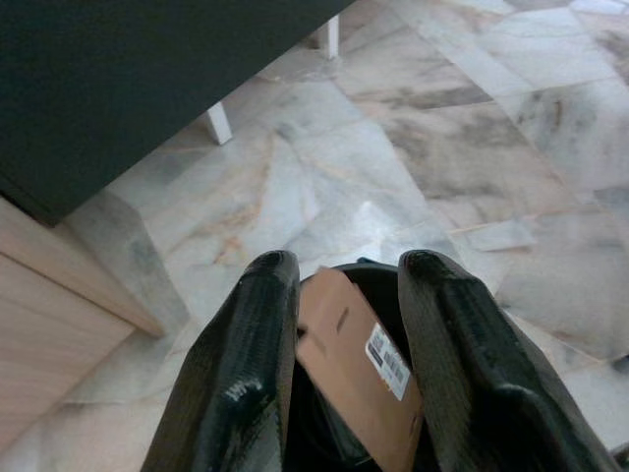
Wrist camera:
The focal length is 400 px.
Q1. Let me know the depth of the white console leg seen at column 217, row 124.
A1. About 93.1 cm.

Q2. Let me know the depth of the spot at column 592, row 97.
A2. About 103.0 cm.

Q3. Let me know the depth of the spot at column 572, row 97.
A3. About 103.2 cm.

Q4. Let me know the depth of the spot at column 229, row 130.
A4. About 97.5 cm.

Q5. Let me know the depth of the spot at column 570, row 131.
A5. About 98.1 cm.

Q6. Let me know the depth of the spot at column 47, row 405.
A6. About 64.6 cm.

